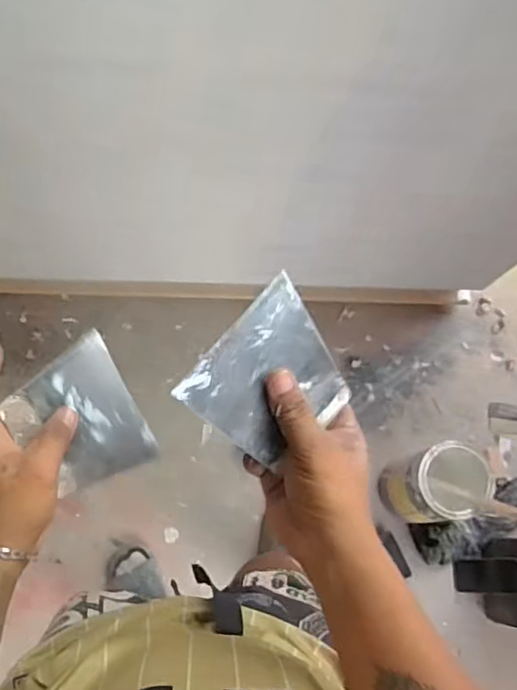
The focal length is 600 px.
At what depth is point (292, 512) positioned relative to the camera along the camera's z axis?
0.40 m

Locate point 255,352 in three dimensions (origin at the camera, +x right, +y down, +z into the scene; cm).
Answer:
(-0.4, 1.3, 40.6)

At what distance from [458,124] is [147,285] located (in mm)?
749

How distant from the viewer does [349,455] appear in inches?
15.56

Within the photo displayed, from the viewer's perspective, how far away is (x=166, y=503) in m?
1.41

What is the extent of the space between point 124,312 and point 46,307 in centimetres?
20.0

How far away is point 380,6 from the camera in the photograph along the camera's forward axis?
3.175 feet

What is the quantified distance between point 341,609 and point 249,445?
0.13 metres

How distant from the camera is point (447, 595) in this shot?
4.895ft

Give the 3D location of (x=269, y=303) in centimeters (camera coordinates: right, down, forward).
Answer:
(0.4, -1.9, 41.3)

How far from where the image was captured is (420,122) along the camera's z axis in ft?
3.67

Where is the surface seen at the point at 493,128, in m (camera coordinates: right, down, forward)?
(0.366, -0.318, 1.110)

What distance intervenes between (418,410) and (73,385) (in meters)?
1.34

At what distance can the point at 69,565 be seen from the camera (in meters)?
1.33

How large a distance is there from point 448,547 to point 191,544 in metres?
0.65

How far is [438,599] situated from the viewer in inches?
58.60

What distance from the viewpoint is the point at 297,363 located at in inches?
16.55
